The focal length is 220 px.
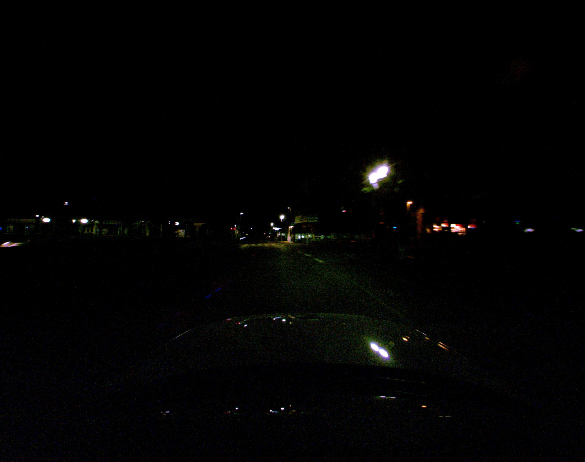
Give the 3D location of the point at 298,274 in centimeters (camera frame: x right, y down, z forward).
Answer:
(6, 154, 765)

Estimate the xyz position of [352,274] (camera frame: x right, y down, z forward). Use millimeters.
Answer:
(1887, 1513, 7411)

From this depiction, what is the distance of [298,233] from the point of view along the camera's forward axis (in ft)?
128

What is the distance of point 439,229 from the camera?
36509mm

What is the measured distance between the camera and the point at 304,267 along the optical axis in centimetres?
908

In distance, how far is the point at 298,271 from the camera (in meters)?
8.34

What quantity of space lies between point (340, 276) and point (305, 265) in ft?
8.80

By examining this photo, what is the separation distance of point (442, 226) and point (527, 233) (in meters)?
29.0

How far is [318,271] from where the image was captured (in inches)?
318

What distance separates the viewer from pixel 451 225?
117ft

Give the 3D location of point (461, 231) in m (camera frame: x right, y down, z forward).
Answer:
(28.34, 0.34, 37.51)

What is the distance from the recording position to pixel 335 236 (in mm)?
33915

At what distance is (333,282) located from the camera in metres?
6.34

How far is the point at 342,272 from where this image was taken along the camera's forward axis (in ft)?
25.8
